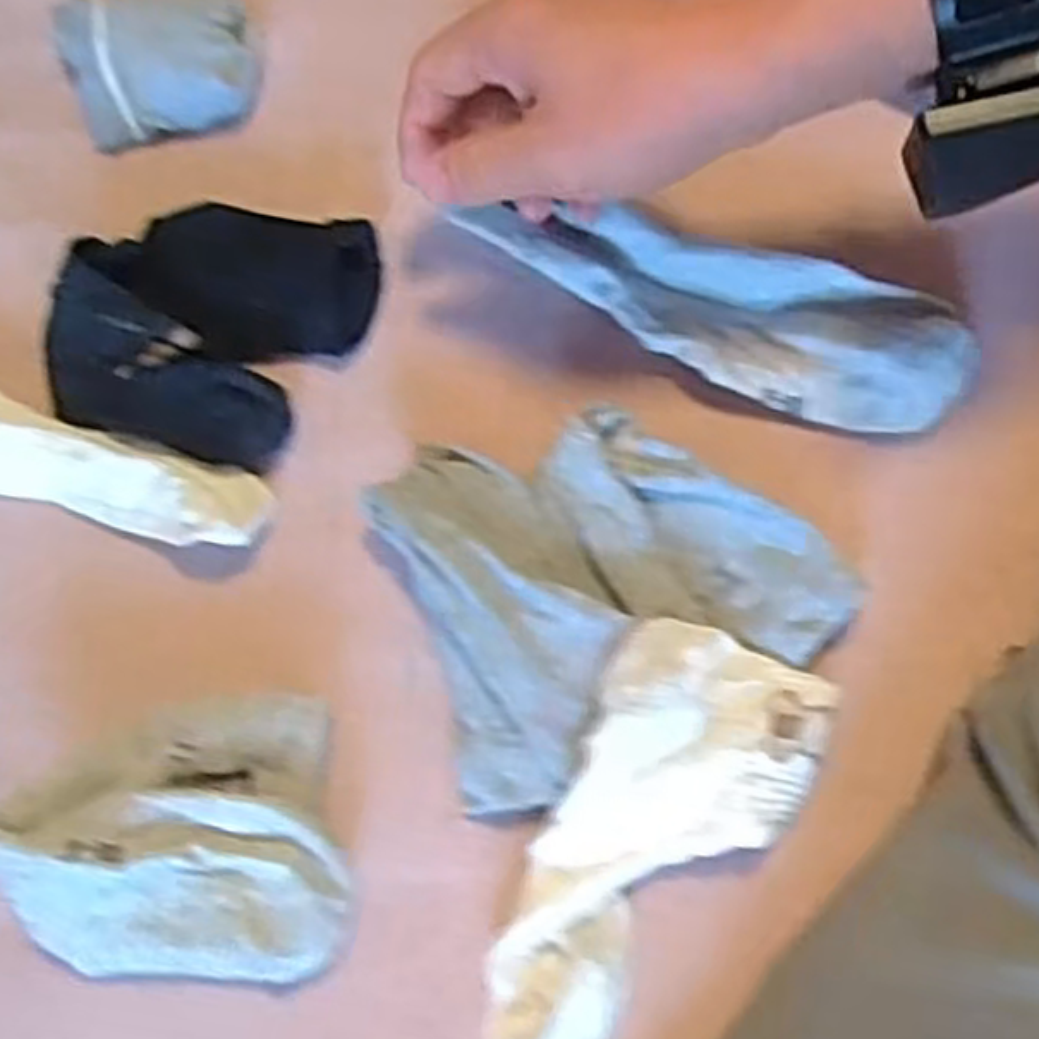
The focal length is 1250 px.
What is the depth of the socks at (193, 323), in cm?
51.8
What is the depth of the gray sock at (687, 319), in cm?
51.7
